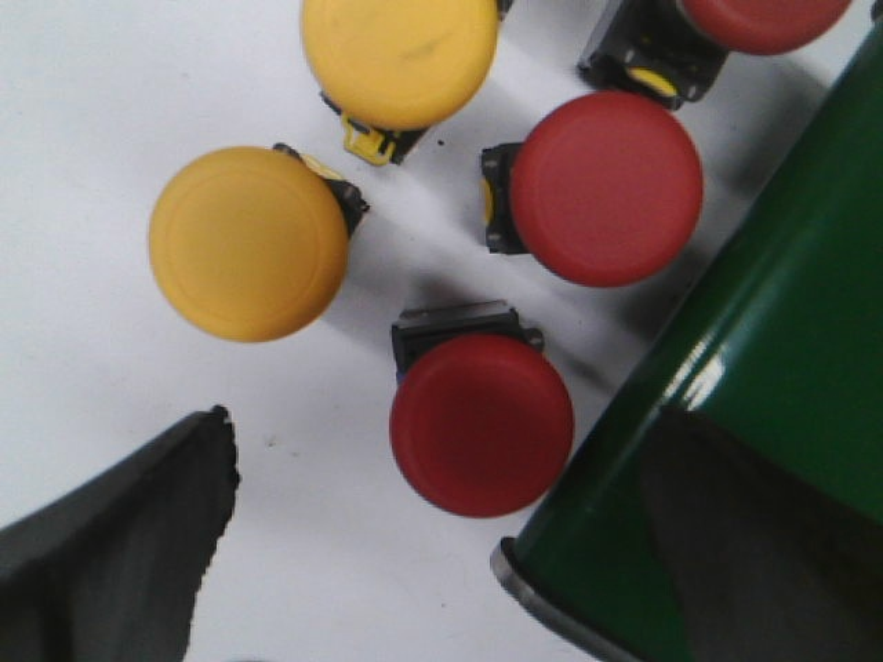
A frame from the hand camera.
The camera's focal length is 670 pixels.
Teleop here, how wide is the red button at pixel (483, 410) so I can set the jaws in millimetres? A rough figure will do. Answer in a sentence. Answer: A grasp on the red button at pixel (483, 410) requires a jaw opening of about 37 millimetres.
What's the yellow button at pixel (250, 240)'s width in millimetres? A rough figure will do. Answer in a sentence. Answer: In reality, the yellow button at pixel (250, 240) is 38 millimetres wide.
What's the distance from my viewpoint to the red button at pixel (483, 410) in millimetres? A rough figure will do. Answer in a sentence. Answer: By my estimate, the red button at pixel (483, 410) is 137 millimetres from the camera.
